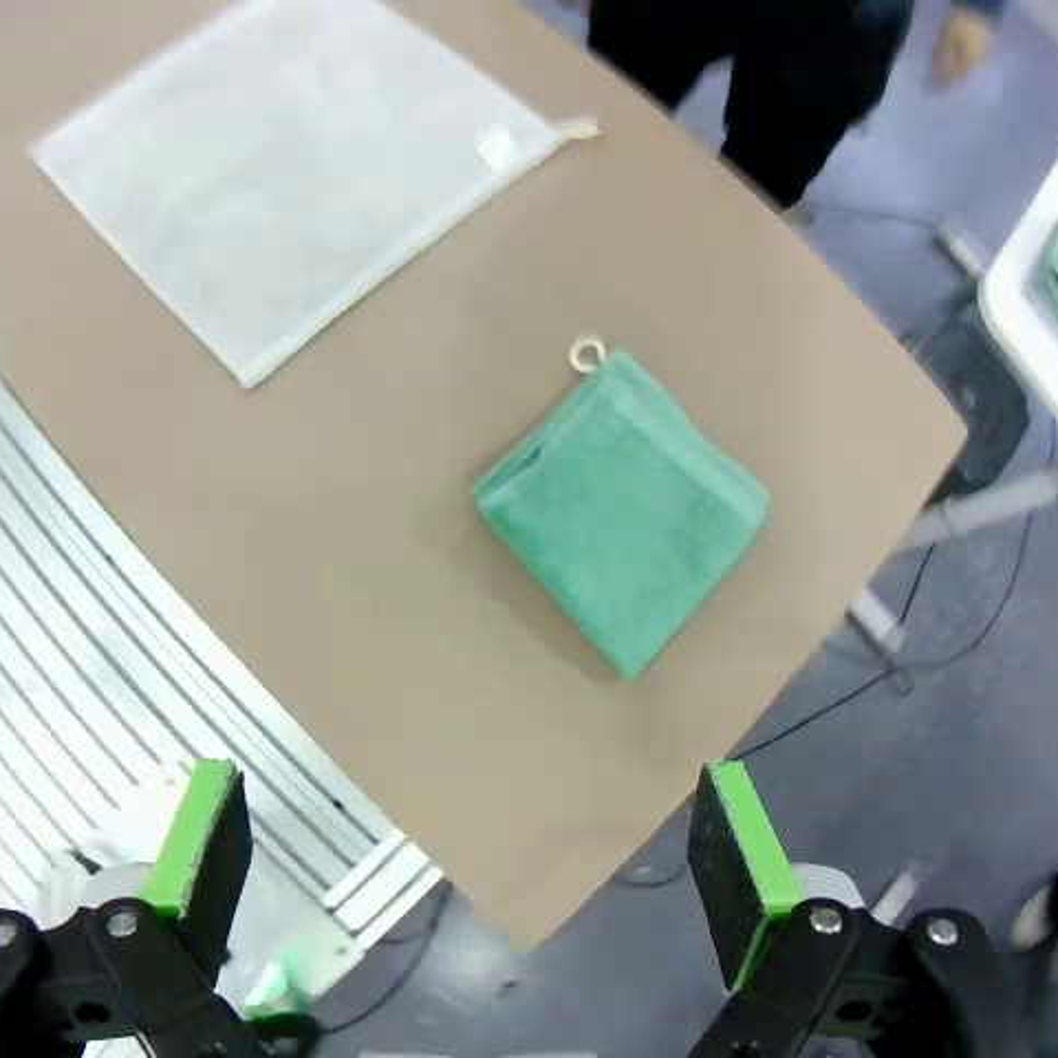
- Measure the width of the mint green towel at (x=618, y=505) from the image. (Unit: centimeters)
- Probably around 17 cm.
